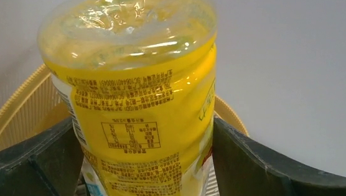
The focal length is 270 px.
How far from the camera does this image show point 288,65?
1.720 ft

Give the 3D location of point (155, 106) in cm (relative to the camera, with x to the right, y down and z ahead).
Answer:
(-0.6, 0.3, 9.1)

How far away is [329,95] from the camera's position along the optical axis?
0.55m

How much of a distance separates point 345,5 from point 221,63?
22.8 cm

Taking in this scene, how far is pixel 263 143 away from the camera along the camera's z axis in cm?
71.3

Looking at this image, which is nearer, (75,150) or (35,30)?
(75,150)

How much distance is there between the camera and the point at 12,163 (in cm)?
7.8

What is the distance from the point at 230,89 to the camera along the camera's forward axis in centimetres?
61.3

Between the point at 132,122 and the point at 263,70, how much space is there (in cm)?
49.9

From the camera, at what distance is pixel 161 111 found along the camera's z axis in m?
0.09

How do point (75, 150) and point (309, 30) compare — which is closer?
point (75, 150)

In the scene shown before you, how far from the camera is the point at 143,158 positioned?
10.4 cm

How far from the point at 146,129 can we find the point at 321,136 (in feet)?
2.13

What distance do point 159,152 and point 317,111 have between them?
573mm

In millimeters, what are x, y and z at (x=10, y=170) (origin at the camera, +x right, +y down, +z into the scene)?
(-46, 20, 73)

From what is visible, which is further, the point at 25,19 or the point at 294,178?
the point at 25,19

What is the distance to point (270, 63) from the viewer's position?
1.746 ft
